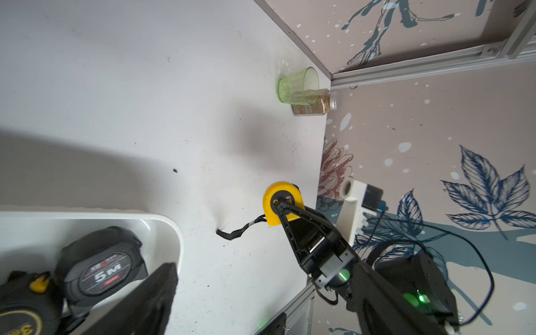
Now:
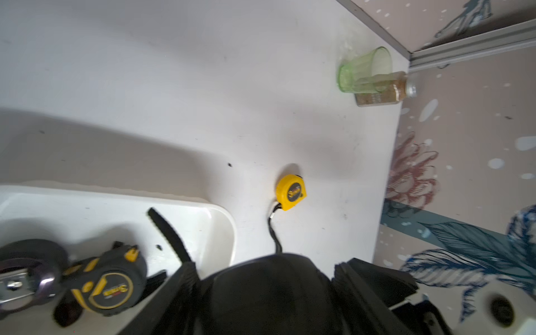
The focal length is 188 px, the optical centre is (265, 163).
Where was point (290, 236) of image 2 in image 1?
[241, 239]
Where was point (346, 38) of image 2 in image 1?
[283, 55]
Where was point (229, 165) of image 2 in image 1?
[175, 171]
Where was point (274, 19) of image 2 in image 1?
[218, 28]
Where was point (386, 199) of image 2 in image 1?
[318, 196]
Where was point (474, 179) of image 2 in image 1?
[377, 175]
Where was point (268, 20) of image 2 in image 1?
[212, 27]
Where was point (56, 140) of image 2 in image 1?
out of view
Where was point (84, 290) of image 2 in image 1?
out of view
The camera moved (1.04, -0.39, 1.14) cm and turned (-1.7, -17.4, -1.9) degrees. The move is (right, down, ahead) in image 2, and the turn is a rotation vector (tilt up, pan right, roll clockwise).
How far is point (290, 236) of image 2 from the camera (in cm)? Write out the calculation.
Match in image 1: (241, 239)
Lens distortion: small
With the camera's turn undone = (241, 239) rotated by (1.7, 17.4, 1.9) degrees = (296, 233)
Disparity in x = 296 - 290 = 6 px, too small to triangulate
Depth by eye ≈ 39.2 cm
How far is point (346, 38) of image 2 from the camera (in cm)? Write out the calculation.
Match in image 1: (283, 55)
Lens distortion: small, but non-square pixels can throw off triangulation
Depth by eye ≈ 40.3 cm
